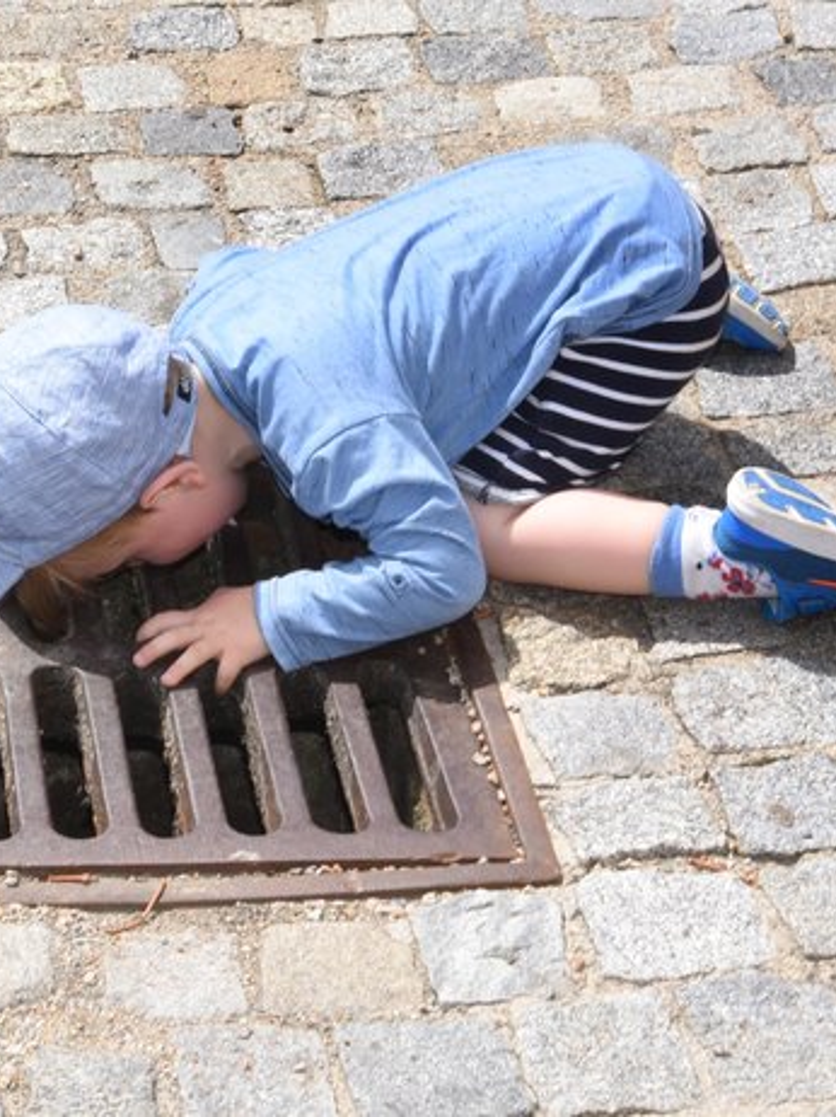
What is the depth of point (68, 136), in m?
4.09
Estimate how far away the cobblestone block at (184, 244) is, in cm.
385.2
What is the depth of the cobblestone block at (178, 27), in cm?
441.0
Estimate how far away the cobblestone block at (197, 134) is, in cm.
412.5
